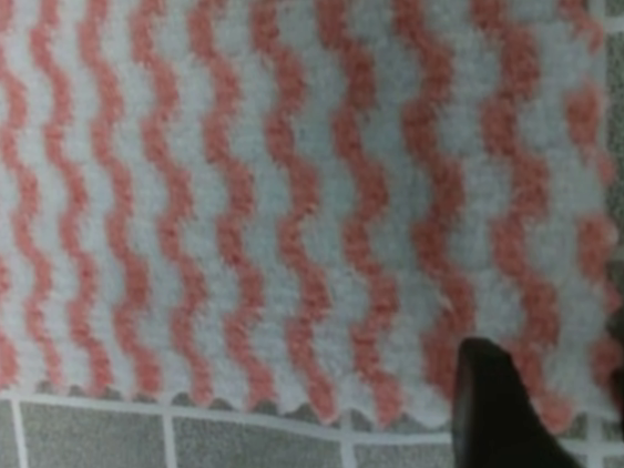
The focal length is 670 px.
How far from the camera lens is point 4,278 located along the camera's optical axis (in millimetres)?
173

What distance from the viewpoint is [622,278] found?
119mm

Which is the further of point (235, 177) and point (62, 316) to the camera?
point (62, 316)

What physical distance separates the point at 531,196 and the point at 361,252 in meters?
0.034

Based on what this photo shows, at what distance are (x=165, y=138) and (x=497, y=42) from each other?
0.072m

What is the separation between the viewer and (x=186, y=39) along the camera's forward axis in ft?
0.468

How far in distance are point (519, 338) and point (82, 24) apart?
0.115 meters

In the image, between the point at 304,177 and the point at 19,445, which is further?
the point at 19,445

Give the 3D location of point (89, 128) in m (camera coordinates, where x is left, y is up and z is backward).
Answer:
(0.051, 0.024, -0.156)

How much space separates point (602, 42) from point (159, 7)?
88 mm

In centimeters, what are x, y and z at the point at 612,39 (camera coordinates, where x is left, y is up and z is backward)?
(-5.0, 3.3, -11.5)

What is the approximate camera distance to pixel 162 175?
15.0 centimetres

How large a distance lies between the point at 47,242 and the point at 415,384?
95 mm

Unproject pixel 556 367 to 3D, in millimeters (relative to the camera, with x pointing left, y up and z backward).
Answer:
(-45, -24, -124)

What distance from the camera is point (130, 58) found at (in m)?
0.149

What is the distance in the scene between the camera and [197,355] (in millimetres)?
153

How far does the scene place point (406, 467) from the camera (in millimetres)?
141

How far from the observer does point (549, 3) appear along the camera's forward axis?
0.380ft

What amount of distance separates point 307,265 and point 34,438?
9.5 centimetres

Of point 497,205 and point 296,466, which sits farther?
point 296,466

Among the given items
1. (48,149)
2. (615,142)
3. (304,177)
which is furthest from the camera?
(48,149)

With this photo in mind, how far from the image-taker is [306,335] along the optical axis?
14.2 centimetres

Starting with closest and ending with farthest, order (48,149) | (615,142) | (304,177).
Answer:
(615,142), (304,177), (48,149)
